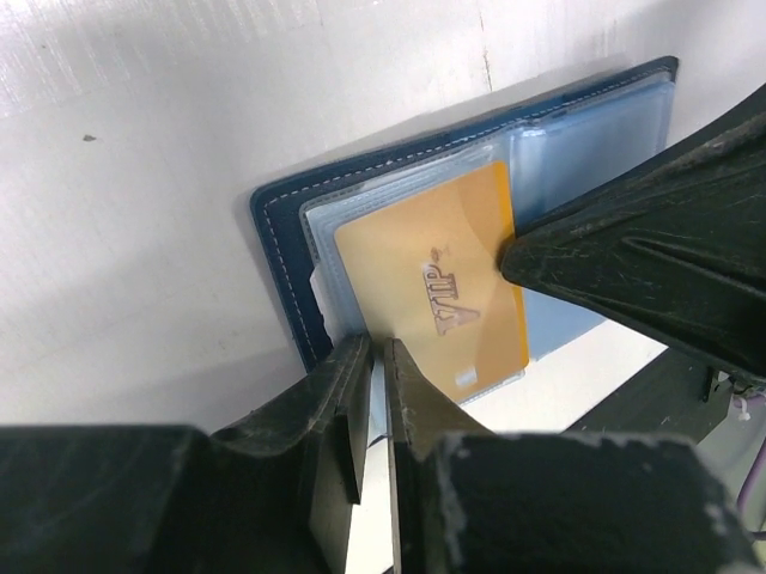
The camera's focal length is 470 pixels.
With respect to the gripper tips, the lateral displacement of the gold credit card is 1.4 centimeters right.
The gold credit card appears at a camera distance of 14.4 centimeters.
